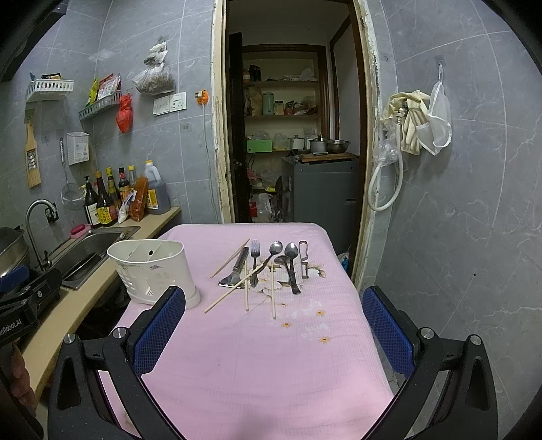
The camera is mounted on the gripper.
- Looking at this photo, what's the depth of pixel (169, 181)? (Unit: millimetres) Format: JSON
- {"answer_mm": 901}
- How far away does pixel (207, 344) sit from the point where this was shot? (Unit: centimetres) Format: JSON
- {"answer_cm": 29.5}
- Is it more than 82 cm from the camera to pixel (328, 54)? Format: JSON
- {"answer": true}
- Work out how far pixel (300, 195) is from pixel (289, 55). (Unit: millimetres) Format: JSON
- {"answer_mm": 1664}
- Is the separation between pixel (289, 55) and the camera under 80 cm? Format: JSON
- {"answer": false}
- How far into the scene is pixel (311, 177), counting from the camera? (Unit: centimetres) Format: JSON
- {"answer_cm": 126.3}
